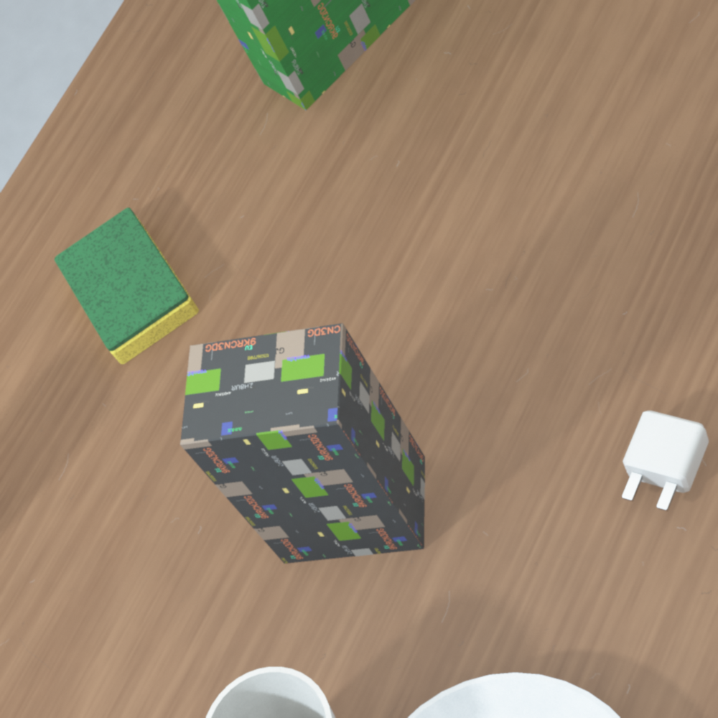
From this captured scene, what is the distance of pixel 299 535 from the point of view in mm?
998

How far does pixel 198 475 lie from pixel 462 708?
26.3 cm

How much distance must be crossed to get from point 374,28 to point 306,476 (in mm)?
444

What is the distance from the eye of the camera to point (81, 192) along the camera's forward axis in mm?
1260

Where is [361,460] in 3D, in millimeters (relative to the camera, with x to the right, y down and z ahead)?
(1, 57, 909)

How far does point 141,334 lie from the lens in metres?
1.146

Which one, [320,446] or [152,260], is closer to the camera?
[320,446]

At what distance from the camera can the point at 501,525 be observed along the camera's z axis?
1.001 m

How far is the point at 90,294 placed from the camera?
3.838 feet

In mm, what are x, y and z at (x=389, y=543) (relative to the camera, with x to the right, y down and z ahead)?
(19, 114, 1003)

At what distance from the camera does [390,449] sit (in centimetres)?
96.7

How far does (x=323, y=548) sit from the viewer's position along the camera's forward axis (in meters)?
1.012

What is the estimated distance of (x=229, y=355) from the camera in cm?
92.0

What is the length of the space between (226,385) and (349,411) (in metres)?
0.072

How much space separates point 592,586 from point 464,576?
0.261 ft

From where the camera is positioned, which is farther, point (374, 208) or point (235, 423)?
point (374, 208)

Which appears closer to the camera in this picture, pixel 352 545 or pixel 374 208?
pixel 352 545
